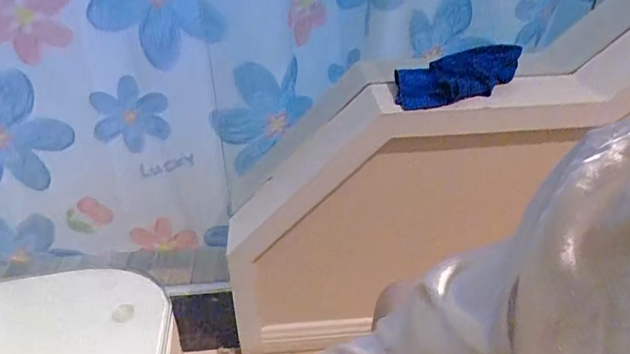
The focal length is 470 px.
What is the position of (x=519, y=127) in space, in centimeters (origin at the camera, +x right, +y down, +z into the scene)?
(33.2, -8.0, 76.4)

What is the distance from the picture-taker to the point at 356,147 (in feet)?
2.623

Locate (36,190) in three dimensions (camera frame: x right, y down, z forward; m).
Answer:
(-0.615, 0.030, 1.040)

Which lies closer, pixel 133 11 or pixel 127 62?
pixel 133 11

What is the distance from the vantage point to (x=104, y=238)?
3.669 ft

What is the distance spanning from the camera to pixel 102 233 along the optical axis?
111.2 centimetres

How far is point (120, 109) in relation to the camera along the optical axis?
978mm

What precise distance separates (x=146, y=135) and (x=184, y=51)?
262 millimetres

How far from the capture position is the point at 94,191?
107.4 cm

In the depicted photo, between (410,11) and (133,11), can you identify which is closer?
(133,11)

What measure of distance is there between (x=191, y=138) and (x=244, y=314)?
406 millimetres

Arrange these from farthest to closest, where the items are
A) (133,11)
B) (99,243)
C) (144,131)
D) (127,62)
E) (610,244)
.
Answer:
(99,243)
(144,131)
(127,62)
(133,11)
(610,244)

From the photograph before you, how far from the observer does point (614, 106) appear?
0.767 m

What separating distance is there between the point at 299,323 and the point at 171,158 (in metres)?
0.479

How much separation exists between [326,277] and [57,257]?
0.647 m

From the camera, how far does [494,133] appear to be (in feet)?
2.513

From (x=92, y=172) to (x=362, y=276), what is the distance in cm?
65.4

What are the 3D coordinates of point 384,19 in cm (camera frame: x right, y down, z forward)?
(15.7, -35.9, 107.0)

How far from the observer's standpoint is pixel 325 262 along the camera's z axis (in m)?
1.030

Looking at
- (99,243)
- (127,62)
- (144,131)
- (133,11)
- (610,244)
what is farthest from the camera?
(99,243)

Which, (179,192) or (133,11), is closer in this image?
(133,11)

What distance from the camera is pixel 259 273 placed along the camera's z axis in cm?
100.2

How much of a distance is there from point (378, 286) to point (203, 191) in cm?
47.1
